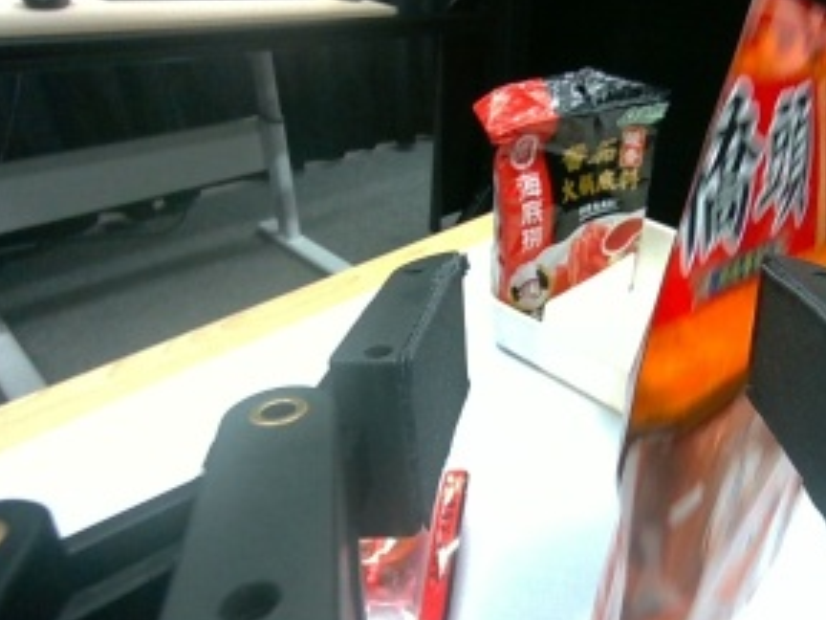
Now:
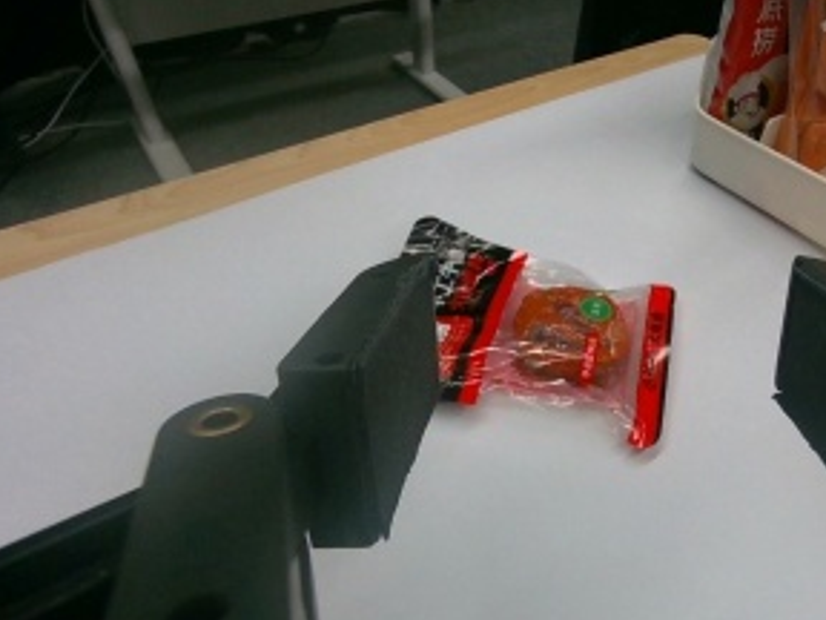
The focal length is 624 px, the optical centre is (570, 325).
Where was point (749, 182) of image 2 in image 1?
[542, 355]
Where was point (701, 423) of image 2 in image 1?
[490, 606]
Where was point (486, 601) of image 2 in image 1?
out of view
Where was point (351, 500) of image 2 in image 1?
on the gripper
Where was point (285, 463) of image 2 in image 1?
on the gripper
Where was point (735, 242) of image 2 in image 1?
[534, 412]
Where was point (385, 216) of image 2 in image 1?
[189, 434]
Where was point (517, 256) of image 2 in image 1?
hidden
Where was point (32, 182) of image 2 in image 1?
out of view
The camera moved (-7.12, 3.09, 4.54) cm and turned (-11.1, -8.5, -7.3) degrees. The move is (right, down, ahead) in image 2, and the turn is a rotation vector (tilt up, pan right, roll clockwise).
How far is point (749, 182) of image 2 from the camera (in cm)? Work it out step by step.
Match in image 1: (542, 355)
Lens distortion: small
Corrected for the turn = (542, 355) rotated by (11.1, 8.5, 7.3) degrees = (639, 236)
Disparity in x = 639 - 749 = -110 px
Pixels from centre = 639 - 570 = 69 px
Depth = (focal length * move right - pixels from centre * move ahead) / disparity = (624 * (-7.12) - 69 * 4.54) / (-110) = (-4442.88 - 313.26) / (-110) = -4756.14 / (-110) = 43.2 cm
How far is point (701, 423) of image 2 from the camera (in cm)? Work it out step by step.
Match in image 1: (490, 606)
Lens distortion: small
Corrected for the turn = (490, 606) rotated by (11.1, 8.5, 7.3) degrees = (560, 463)
Disparity in x = 560 - 701 = -141 px
Pixels from centre = 560 - 570 = -10 px
Depth = (focal length * move right - pixels from centre * move ahead) / disparity = (624 * (-7.12) - (-10) * 4.54) / (-141) = (-4442.88 - (-45.4)) / (-141) = -4397.48 / (-141) = 31.2 cm
